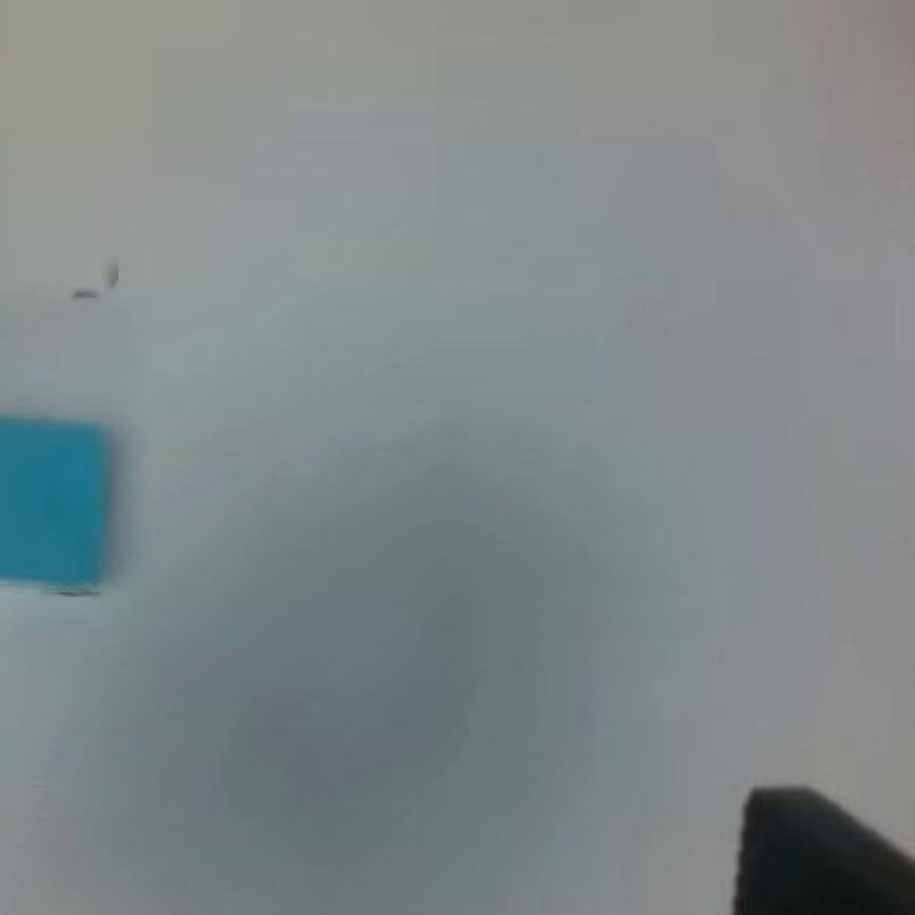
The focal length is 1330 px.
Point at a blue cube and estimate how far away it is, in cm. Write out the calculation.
Location: (20, 499)
Edge pixels: (18, 579), (28, 417)
Apparent size = sqrt((28 - 18)^2 + (579 - 417)^2) = 162 px
True size: about 4.0 cm
Depth = focal length * true size / apparent size = 1330 * 4.0 / 162 = 32.8 cm
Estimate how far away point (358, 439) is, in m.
0.395
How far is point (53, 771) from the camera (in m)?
0.362
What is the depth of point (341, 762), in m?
0.381
